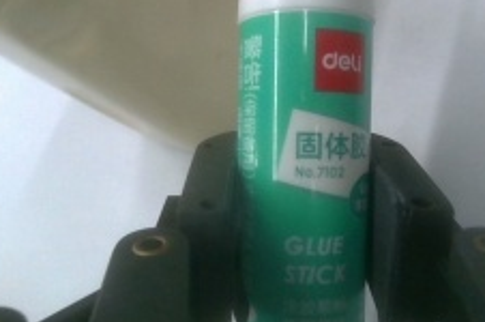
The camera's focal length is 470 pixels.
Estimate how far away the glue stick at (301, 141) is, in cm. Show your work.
True size ~ 2.4 cm
Opposite edges: (238, 140), (367, 143)
Apparent size = sqrt((367 - 238)**2 + (143 - 140)**2) = 129 px
Distance from the camera = focal length * true size / apparent size = 470 * 2.4 / 129 = 8.7 cm
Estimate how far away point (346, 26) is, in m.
0.08
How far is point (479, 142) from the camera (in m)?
0.13
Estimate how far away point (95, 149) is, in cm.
23.7
